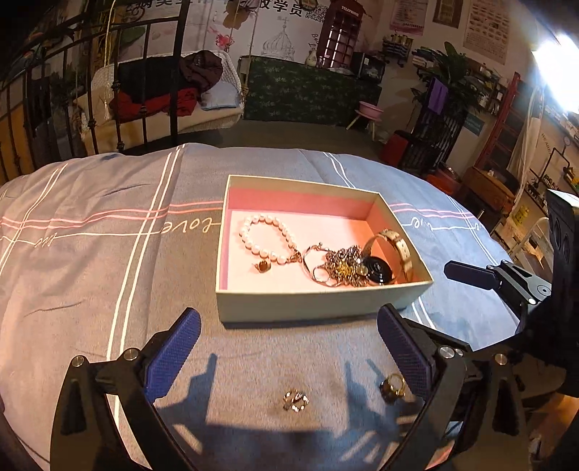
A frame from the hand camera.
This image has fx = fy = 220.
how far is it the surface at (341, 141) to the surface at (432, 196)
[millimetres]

Approx. 2014 mm

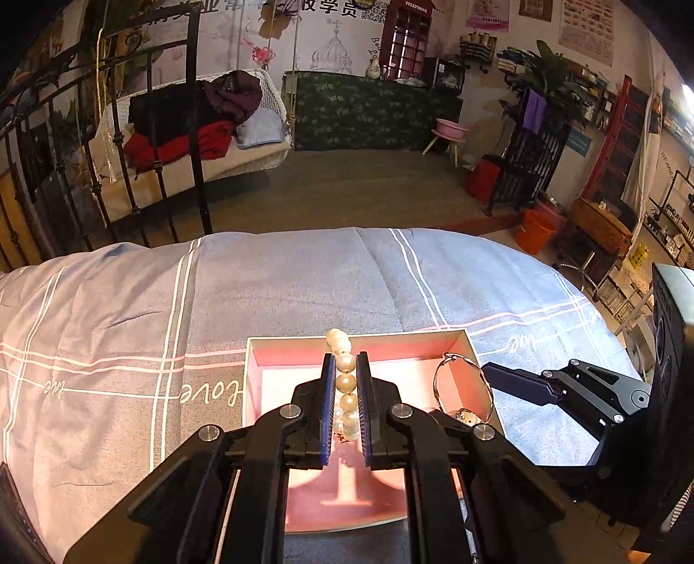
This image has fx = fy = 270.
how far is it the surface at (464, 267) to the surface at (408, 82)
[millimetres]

Approx. 2797 mm

